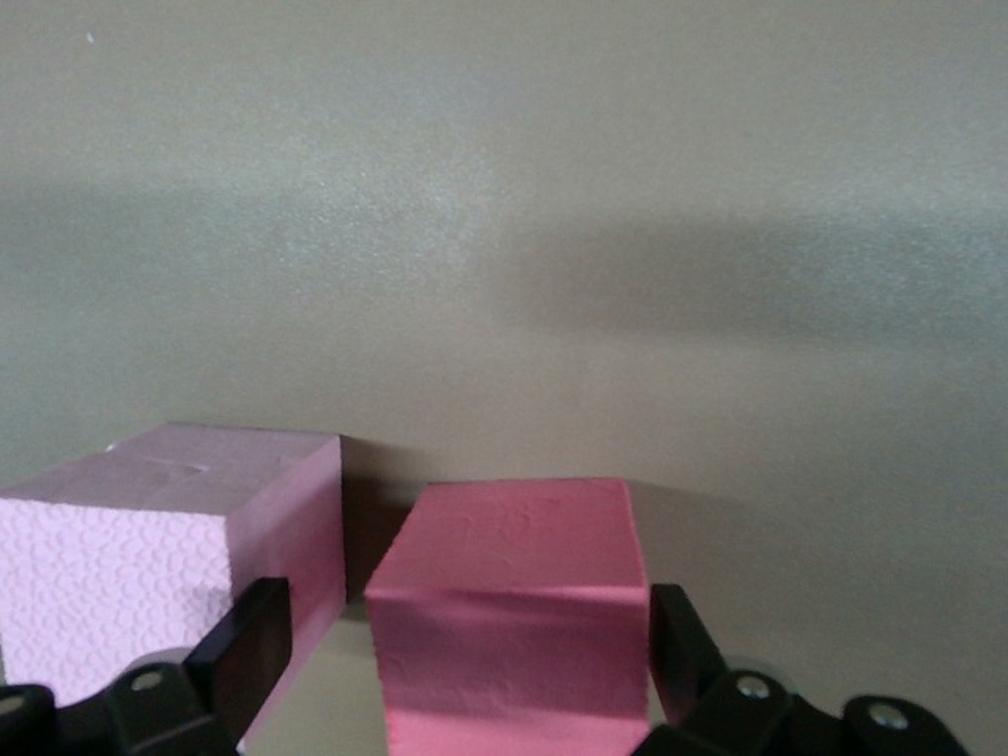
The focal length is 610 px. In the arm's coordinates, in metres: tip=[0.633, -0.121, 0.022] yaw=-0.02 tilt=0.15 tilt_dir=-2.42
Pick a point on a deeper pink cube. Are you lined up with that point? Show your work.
Deeper pink cube: at (514, 599)
Going straight down, the gripper lands at: (470, 615)
Offset right in the picture: about 0.016 m
Offset up in the picture: about 0.023 m
Picture right, in the arm's axes = (cos(yaw), sin(yaw)) = (cos(-0.02), sin(-0.02)) = (1.000, -0.020)
Picture up, in the arm's axes = (-sin(yaw), cos(yaw)) = (0.020, 1.000)
Move = offset right * picture right + offset up * picture up = 0.016 * (1.000, -0.020) + 0.023 * (0.020, 1.000) = (0.016, 0.023) m
Goal = tip + move = (0.633, -0.121) + (0.016, 0.023) = (0.649, -0.098) m
Length of the move = sqrt(0.016^2 + 0.023^2) = 0.028 m
Lined up (within 0.02 m)? 0.028 >= 0.02, so no
